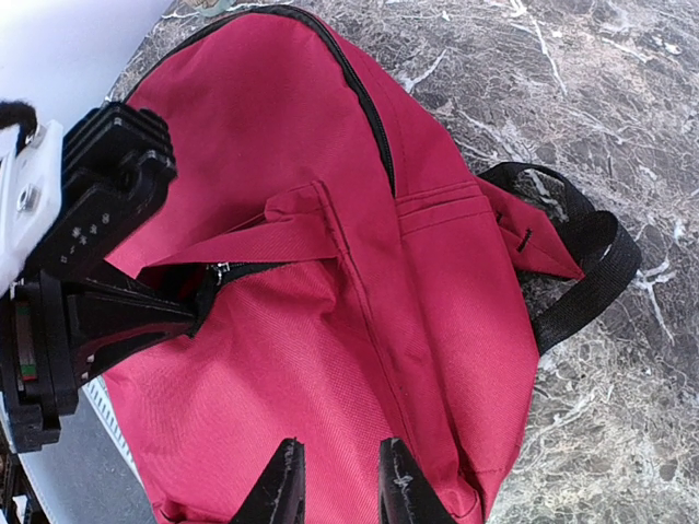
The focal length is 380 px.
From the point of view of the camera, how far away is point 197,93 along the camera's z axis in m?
0.230

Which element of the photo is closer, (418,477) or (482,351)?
(418,477)

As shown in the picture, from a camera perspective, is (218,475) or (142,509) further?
(142,509)

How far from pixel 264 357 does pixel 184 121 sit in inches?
6.94

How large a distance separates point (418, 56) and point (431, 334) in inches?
9.18

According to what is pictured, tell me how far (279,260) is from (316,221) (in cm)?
2.7

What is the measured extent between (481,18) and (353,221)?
9.63 inches

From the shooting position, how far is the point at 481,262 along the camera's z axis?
0.205 meters

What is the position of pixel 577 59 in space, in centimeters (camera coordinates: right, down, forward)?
(18.5, -16.3, 23.4)

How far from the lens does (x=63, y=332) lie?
104 millimetres

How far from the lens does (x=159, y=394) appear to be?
20.0 cm

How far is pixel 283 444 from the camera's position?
0.086 m

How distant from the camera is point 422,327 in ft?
0.634

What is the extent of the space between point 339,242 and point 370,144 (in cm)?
5.2

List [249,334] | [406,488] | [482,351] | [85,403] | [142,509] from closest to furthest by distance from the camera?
[406,488], [249,334], [482,351], [142,509], [85,403]

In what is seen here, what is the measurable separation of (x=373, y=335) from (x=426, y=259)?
0.053m

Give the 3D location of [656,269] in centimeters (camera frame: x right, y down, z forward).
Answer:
(21.0, 0.5, 19.7)

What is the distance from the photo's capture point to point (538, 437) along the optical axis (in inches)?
8.34

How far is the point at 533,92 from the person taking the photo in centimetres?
24.6

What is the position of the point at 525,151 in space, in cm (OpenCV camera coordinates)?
(12.8, -8.0, 24.3)

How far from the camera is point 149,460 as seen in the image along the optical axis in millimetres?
220

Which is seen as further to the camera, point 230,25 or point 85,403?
point 85,403

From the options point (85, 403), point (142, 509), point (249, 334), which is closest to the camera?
point (249, 334)
